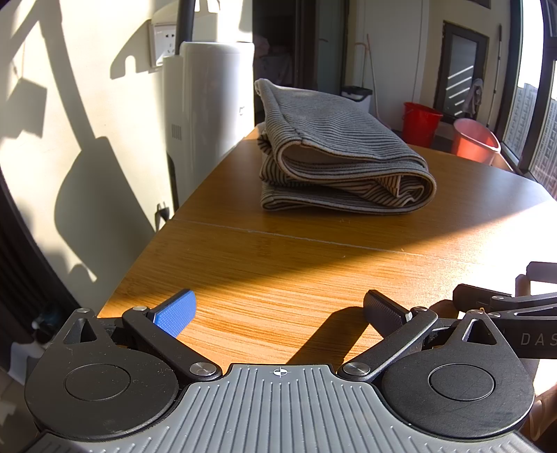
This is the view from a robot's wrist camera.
Quick one: depth of pixel (232, 85), in millimetres? Answer in a sentence.
It's 287 millimeters away.
For the log: distance between the white cylindrical appliance at (209, 101) and the wooden table at (279, 265), in millimetres? Tell me briefly.
approx 241 millimeters
Please tell me the depth of pixel (216, 77) as seen from the camera. Answer in millimetres. Tell me briefly.
Somewhere near 277 millimeters.
